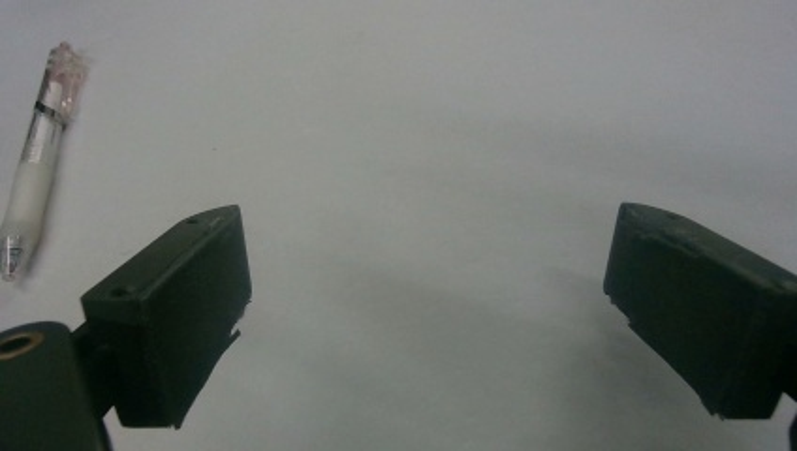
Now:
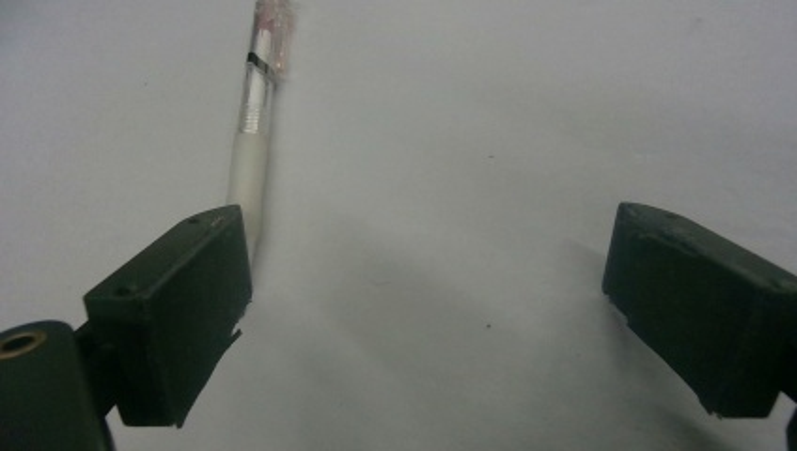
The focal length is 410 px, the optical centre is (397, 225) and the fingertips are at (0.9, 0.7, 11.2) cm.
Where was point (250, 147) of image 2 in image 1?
[32, 174]
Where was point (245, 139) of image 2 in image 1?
[27, 168]
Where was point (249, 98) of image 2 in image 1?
[34, 136]
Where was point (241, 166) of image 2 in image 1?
[22, 188]
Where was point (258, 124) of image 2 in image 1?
[41, 156]
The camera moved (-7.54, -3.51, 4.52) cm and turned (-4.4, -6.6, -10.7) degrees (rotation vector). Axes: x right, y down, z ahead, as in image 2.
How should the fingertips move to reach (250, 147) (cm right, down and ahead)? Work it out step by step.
Same point in image 1: (32, 174)
Lens distortion: small
With the camera's turn undone = (32, 174) rotated by (4.4, 6.6, 10.7) degrees = (120, 89)
Shift in x = 120 - 250 = -130 px
Pixels from centre = 120 - 397 = -277 px
Depth = (focal length · move right - pixels from centre · move ahead) / shift = (410 · (-7.54) - (-277) · 4.52) / (-130) = (-3091.4 - (-1252.04)) / (-130) = -1839.36 / (-130) = 14.1 cm
Right of the camera = (x - centre x) · depth / focal length = (250 - 397) · 14.1 / 410 = -5.1 cm
Down from the camera = (y - centre y) · depth / focal length = (147 - 225) · 14.1 / 410 = -2.7 cm
Offset = (right, down, depth) - fingertips = (-5.1, -2.7, 14.1) - (0.9, 0.7, 11.2) = (-6.0, -3.4, 2.9) cm
Would the fingertips close on that exact spot? no
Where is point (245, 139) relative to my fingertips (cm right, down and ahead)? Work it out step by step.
Same point in image 1: (27, 168)
Lens distortion: small
With the camera's turn undone = (27, 168) rotated by (4.4, 6.6, 10.7) degrees = (117, 83)
Shift in x = 117 - 245 = -128 px
Pixels from centre = 117 - 397 = -280 px
Depth = (focal length · move right - pixels from centre · move ahead) / shift = (410 · (-7.54) - (-280) · 4.52) / (-128) = (-3091.4 - (-1265.6)) / (-128) = -1825.8 / (-128) = 14.3 cm
Right of the camera = (x - centre x) · depth / focal length = (245 - 397) · 14.3 / 410 = -5.3 cm
Down from the camera = (y - centre y) · depth / focal length = (139 - 225) · 14.3 / 410 = -3.0 cm
Offset = (right, down, depth) - fingertips = (-5.3, -3.0, 14.3) - (0.9, 0.7, 11.2) = (-6.2, -3.7, 3.1) cm
Would the fingertips close on that exact spot? no
